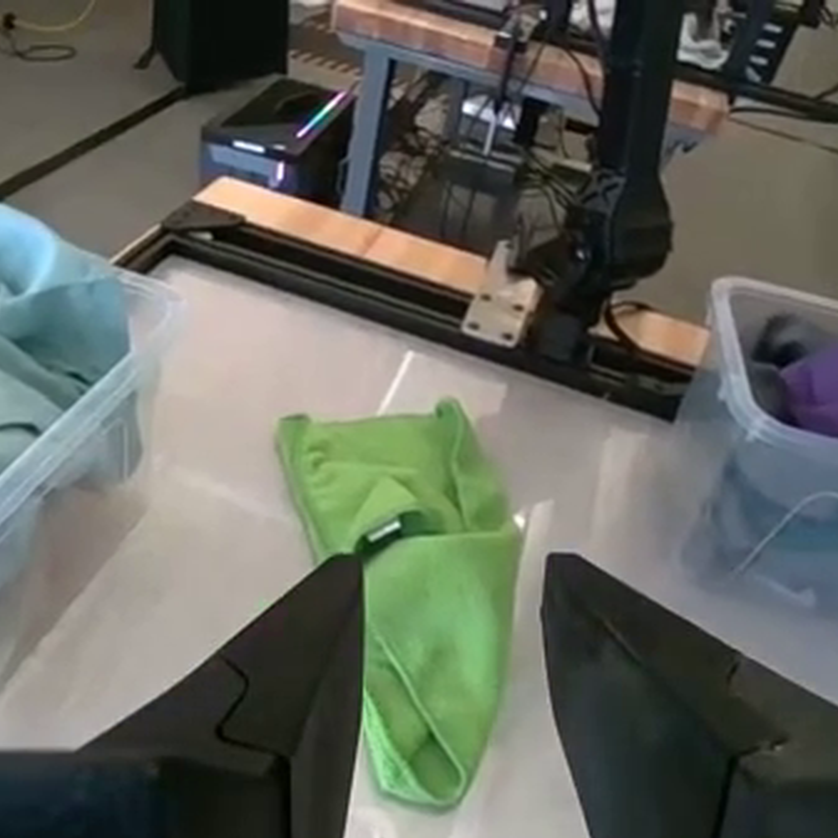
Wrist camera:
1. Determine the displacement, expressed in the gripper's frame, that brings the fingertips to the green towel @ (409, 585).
Right: 1 millimetre, down: 173 millimetres and forward: 313 millimetres
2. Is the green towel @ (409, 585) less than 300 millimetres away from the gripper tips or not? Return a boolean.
False
